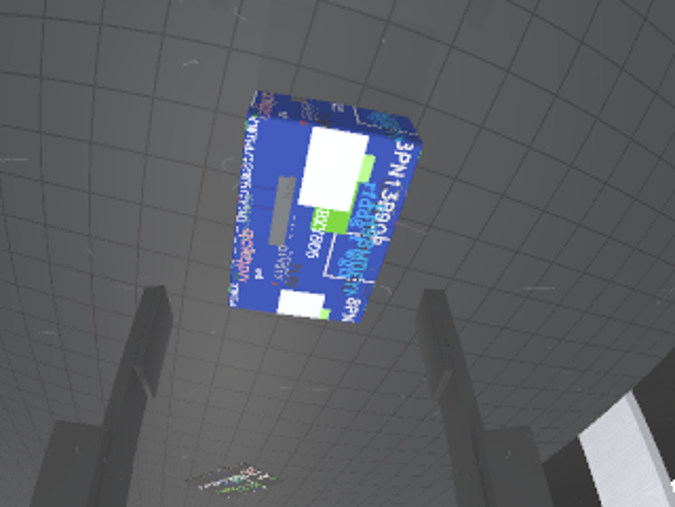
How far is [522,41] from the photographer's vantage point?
0.148 meters

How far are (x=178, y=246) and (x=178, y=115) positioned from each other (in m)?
0.066

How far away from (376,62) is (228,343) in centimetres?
17.1

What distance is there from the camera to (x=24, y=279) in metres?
0.207

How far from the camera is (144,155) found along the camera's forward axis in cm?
16.8

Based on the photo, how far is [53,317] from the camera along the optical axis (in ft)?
0.743

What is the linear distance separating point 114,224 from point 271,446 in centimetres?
22.3

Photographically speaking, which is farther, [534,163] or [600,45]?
[534,163]

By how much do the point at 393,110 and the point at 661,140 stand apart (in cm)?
14.1

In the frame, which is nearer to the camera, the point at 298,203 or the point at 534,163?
the point at 298,203

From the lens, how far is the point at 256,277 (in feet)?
0.584

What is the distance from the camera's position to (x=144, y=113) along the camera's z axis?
15.7 cm

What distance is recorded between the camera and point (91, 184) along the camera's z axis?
175 millimetres

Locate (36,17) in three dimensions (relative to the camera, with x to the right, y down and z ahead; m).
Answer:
(-0.115, -0.093, 0.125)

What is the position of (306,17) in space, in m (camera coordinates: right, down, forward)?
(-0.009, -0.083, 0.140)

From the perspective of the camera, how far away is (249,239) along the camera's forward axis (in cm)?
16.6
